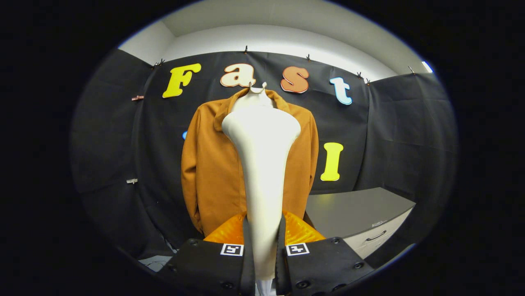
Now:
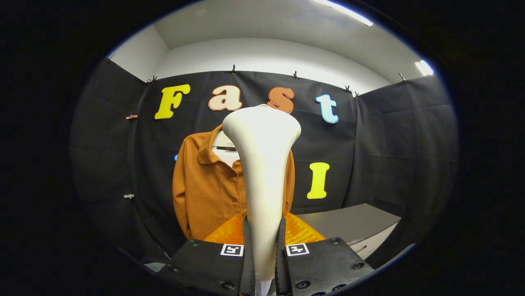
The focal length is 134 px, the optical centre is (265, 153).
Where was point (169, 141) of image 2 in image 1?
[177, 119]
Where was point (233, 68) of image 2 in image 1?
[246, 49]
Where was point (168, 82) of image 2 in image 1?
[177, 63]
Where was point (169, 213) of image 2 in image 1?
[174, 197]
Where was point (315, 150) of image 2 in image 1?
[329, 130]
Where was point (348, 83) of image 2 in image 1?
[360, 70]
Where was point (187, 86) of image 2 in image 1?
[197, 65]
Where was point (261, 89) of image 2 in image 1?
[274, 68]
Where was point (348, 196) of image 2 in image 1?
[360, 179]
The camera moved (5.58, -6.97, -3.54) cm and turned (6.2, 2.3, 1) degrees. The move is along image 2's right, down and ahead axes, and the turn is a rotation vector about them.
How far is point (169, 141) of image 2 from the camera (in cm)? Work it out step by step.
Same point in image 1: (177, 119)
Lens distortion: too large to triangulate
Depth ≈ 72.5 cm
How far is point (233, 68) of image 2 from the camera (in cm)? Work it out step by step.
Same point in image 1: (246, 49)
Lens distortion: too large to triangulate
Depth ≈ 84.9 cm
